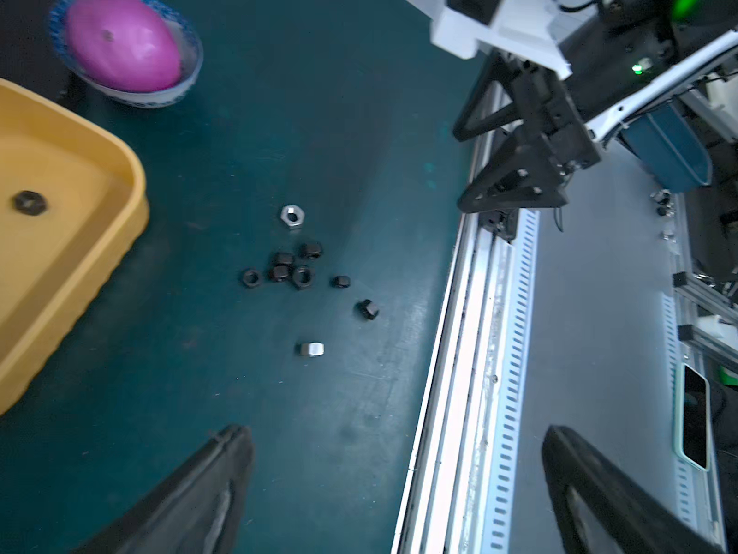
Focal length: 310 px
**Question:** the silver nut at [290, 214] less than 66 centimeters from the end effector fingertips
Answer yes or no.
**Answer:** Yes.

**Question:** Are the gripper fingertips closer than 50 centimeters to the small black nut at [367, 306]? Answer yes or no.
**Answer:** Yes.

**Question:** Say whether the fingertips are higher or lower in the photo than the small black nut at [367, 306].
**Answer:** Lower.

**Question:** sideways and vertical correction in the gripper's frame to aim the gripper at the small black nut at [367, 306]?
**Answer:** 3.6 centimeters left, then 11.2 centimeters down.

